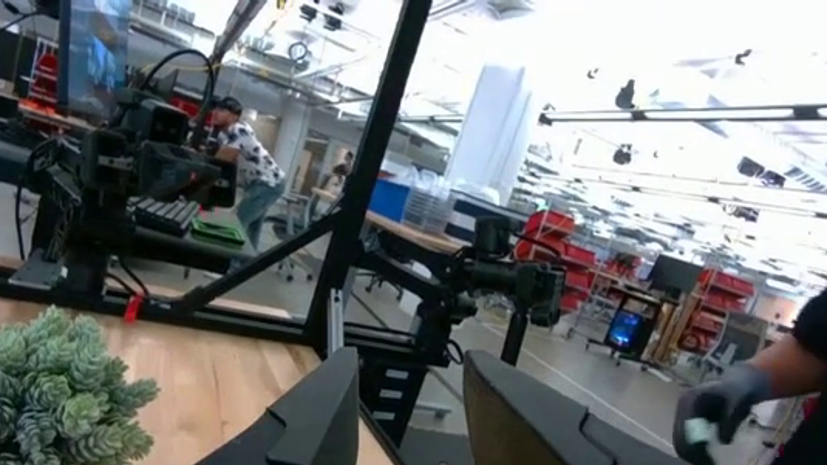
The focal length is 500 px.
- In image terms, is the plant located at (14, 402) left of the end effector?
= yes
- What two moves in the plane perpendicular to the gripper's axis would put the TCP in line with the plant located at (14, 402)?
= 205 millimeters to the left, 99 millimeters down
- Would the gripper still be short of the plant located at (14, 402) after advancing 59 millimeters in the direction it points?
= yes
